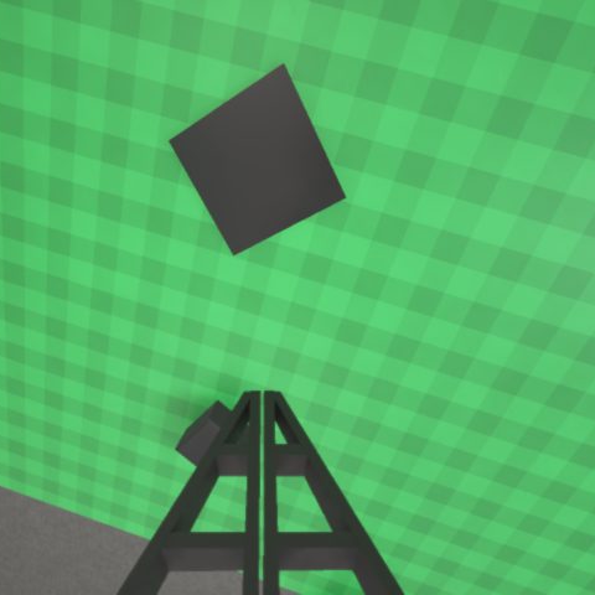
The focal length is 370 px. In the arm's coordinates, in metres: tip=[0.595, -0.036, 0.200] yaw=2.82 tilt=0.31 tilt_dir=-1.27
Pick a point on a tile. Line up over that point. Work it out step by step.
Tile: pixel (258, 163)
Going straight down, the gripper lands at: (299, 277)
Offset right in the picture ≈ -0.022 m
Offset up in the picture ≈ 0.058 m
Picture right, in the arm's axes = (cos(yaw), sin(yaw)) = (cos(2.82), sin(2.82)) = (-0.949, 0.316)
Picture up, in the arm's axes = (-sin(yaw), cos(yaw)) = (-0.316, -0.949)
Move = offset right × picture right + offset up × picture up = -0.022 × (-0.949, 0.316) + 0.058 × (-0.316, -0.949) = (0.003, -0.062) m
Goal = tip + move = (0.595, -0.036) + (0.003, -0.062) = (0.598, -0.098) m
Length of the move = √(0.003² + (-0.062)²) = 0.062 m
Already lined up (within 0.02 m)? 0.062 ≥ 0.02, so no
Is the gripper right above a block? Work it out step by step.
Block: pixel (205, 433)
Going straight down, the gripper lands at: (299, 277)
Offset right in the picture ≈ -0.051 m
Offset up in the picture ≈ -0.094 m
Picture right, in the arm's axes = (cos(yaw), sin(yaw)) = (cos(2.82), sin(2.82)) = (-0.949, 0.316)
Picture up, in the arm's axes = (-sin(yaw), cos(yaw)) = (-0.316, -0.949)
Move = offset right × picture right + offset up × picture up = -0.051 × (-0.949, 0.316) + (-0.094) × (-0.316, -0.949) = (0.078, 0.073) m
Goal = tip + move = (0.595, -0.036) + (0.078, 0.073) = (0.673, 0.037) m
Length of the move = √(0.078² + 0.073²) = 0.107 m
Lined up (within 0.02 m)? 0.107 ≥ 0.02, so no
